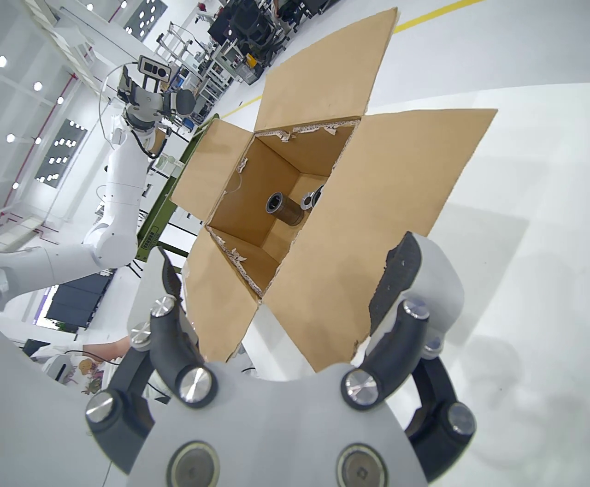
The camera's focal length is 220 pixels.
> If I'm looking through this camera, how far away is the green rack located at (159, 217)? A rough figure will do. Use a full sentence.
From where the picture was taken, the green rack located at (159, 217) is about 937 millimeters away.
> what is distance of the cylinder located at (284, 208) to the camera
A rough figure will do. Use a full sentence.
From where the picture was taken, the cylinder located at (284, 208) is about 451 millimeters away.
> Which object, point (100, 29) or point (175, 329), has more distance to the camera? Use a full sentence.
Of point (100, 29) and point (175, 329), the one sitting further away is point (100, 29).
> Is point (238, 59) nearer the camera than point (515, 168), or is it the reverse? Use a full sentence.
Of the two, point (238, 59) and point (515, 168), the one nearest the camera is point (515, 168).
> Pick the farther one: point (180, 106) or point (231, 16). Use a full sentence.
Of point (180, 106) and point (231, 16), the one sitting further away is point (231, 16).
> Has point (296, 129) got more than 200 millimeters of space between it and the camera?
yes
